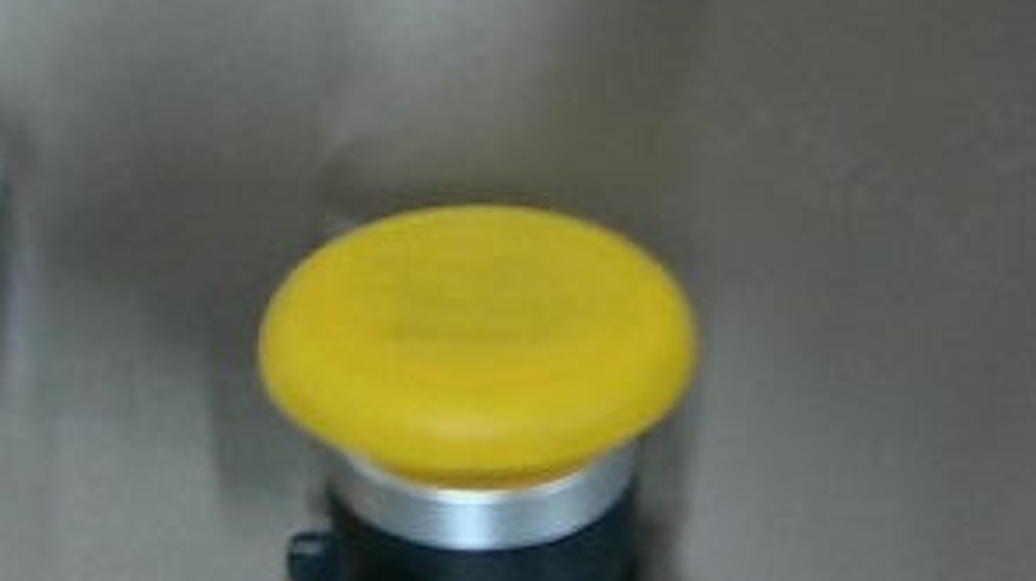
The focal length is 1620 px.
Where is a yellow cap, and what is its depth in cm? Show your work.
Pixel: (460, 344)
Edge pixels: (260, 346), (691, 346)
Size in pixels = 691 - 260 = 431 px
Physical size ≈ 3.9 cm
Distance = focal length × physical size / size in pixels = 1620 × 3.9 / 431 = 14.7 cm
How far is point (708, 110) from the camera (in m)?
0.16
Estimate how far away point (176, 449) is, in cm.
17.7
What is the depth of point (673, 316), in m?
0.15
